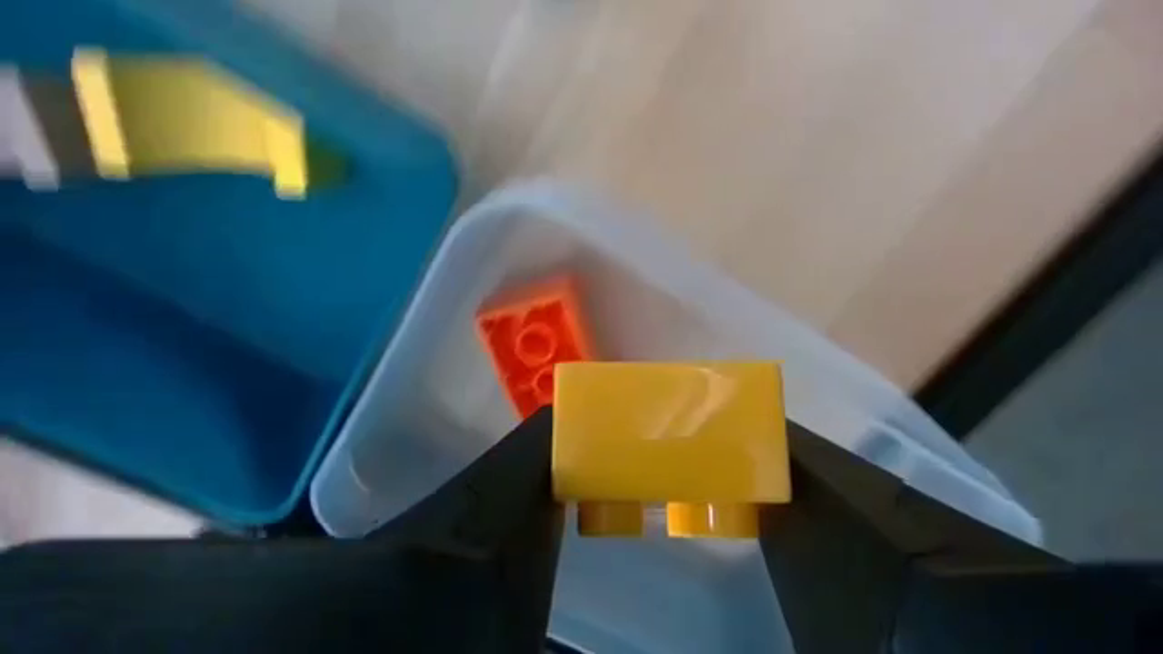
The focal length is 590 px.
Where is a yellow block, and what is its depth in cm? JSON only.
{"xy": [175, 118], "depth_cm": 16.7}
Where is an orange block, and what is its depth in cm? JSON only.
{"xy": [531, 326], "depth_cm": 19.6}
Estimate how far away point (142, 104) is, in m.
0.162
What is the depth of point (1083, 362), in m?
0.214
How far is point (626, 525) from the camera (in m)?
0.077
